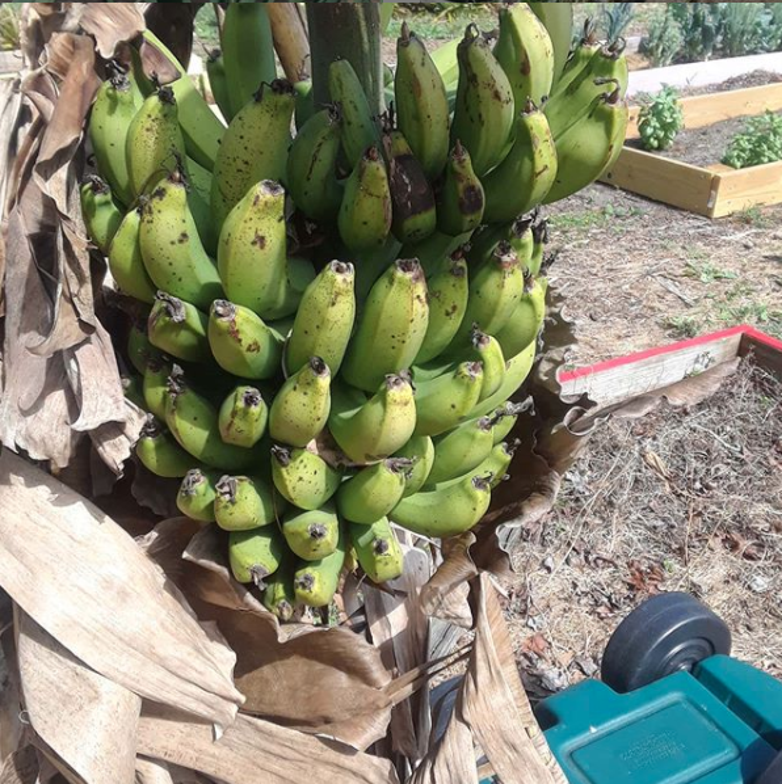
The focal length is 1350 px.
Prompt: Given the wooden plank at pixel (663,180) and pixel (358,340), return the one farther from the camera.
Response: The wooden plank at pixel (663,180)

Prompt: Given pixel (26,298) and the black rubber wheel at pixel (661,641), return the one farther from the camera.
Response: The black rubber wheel at pixel (661,641)

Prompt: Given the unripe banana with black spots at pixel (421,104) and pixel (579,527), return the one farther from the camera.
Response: Pixel (579,527)

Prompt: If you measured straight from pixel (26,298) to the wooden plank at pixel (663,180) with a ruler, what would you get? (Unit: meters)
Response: 2.855 m

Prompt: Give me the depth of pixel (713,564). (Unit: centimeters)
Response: 236.2 cm

